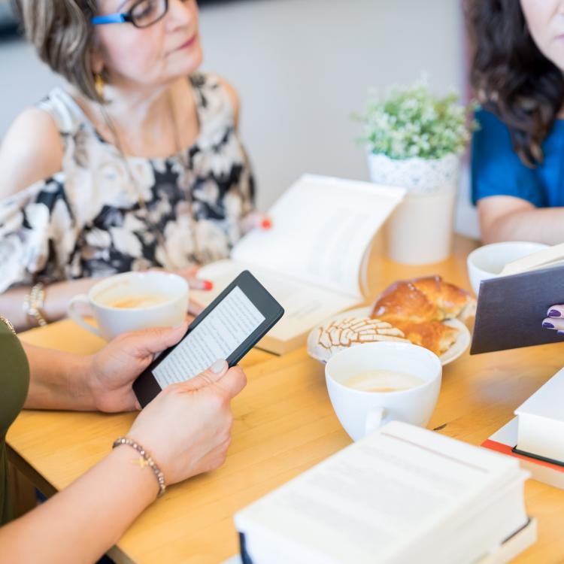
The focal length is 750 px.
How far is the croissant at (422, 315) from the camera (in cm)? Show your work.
Endpoints: (379, 296), (455, 341)
Actual span ≈ 12.0 cm
Apparent span = sqrt((455 - 379)^2 + (341 - 296)^2) = 88 px
Depth = focal length * actual span / apparent span = 750 * 12.0 / 88 = 102.3 cm
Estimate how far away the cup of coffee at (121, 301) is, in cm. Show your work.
Endpoints: (69, 316), (189, 290)
Actual span ≈ 18.0 cm
Apparent span = sqrt((189 - 69)^2 + (316 - 290)^2) = 123 px
Depth = focal length * actual span / apparent span = 750 * 18.0 / 123 = 109.8 cm
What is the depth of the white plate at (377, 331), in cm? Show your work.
Endpoints: (309, 334), (471, 338)
Actual span ≈ 21.6 cm
Apparent span = sqrt((471 - 309)^2 + (338 - 334)^2) = 162 px
Depth = focal length * actual span / apparent span = 750 * 21.6 / 162 = 100.0 cm
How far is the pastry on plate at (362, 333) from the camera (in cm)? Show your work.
Endpoints: (308, 354), (397, 329)
Actual span ≈ 11.7 cm
Apparent span = sqrt((397 - 308)^2 + (354 - 329)^2) = 92 px
Depth = focal length * actual span / apparent span = 750 * 11.7 / 92 = 95.4 cm
